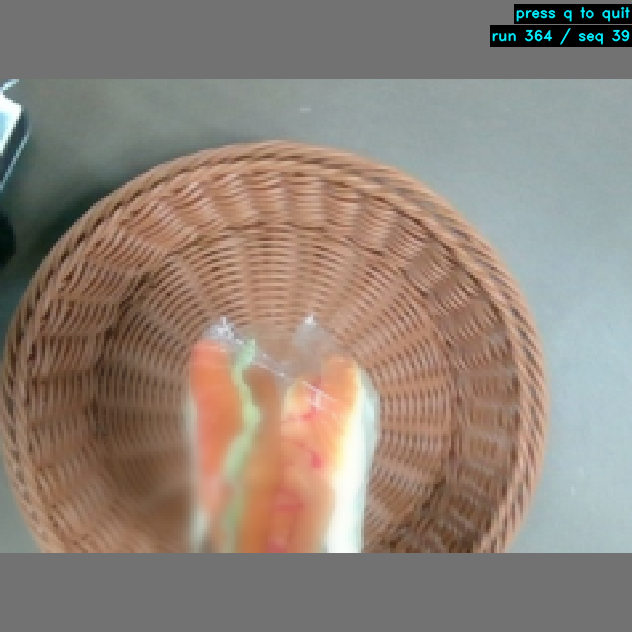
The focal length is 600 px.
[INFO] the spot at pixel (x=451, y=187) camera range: 357 mm
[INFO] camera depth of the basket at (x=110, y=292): 335 mm
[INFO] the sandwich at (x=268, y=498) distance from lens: 130 mm
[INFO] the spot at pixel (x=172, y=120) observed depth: 347 mm
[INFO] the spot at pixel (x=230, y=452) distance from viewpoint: 144 mm
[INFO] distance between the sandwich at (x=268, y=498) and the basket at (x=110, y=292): 237 mm
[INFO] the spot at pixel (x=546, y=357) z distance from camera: 370 mm
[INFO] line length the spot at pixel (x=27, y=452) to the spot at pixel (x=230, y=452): 216 mm
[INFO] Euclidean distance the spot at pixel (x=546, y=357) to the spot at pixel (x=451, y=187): 121 mm
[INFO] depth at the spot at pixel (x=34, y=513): 316 mm
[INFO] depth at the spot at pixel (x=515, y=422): 319 mm
